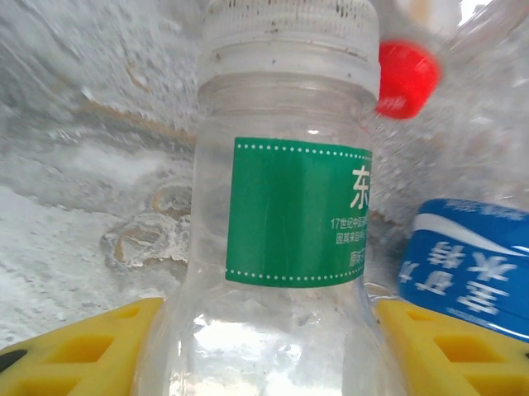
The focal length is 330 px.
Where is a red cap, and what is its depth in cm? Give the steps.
Location: (410, 70)
Endpoints: (407, 118), (411, 42)
Size in pixels = √((411 - 407)² + (118 - 42)²) = 76 px
Physical size ≈ 2.9 cm
Depth = focal length · physical size / size in pixels = 330 · 2.9 / 76 = 12.6 cm
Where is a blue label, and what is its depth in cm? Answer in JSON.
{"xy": [465, 268], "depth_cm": 11.7}
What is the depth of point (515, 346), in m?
0.06
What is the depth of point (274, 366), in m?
0.08
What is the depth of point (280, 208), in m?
0.08
